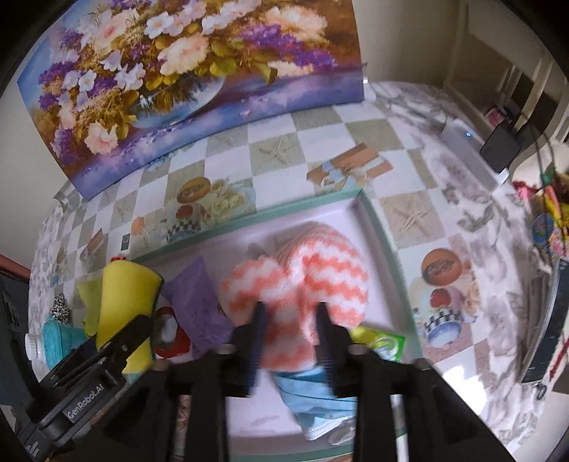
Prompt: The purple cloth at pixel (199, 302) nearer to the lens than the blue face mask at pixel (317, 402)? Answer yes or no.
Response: No.

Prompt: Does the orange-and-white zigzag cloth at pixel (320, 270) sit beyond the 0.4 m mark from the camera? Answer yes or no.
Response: No.

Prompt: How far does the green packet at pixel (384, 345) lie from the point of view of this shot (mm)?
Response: 140 mm.

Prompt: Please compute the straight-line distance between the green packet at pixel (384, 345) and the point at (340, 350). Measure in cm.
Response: 8.6 cm.

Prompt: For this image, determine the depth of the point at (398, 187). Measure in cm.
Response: 21.8 cm.

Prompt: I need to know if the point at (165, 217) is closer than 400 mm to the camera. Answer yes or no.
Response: Yes.

